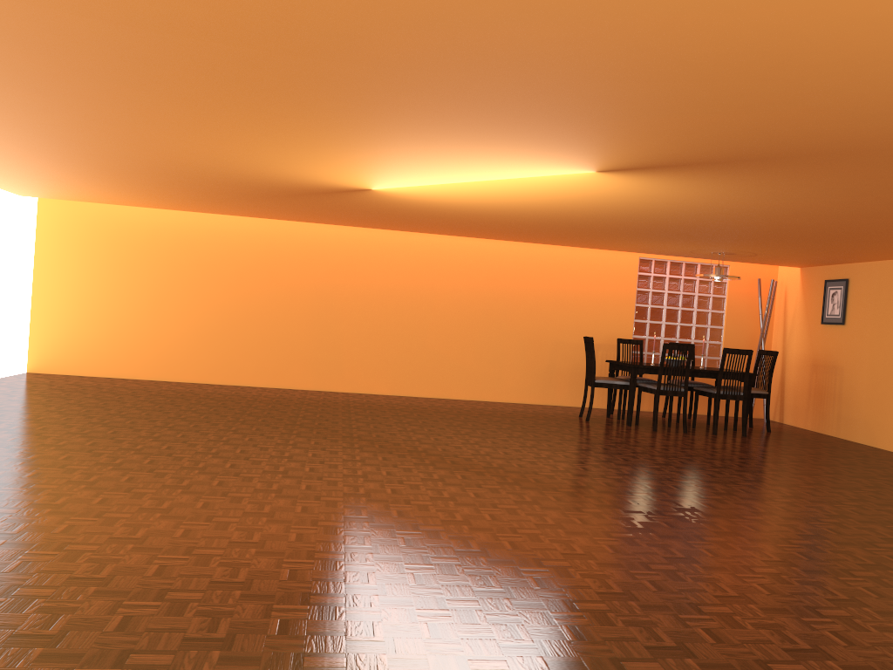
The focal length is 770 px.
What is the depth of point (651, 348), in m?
7.43
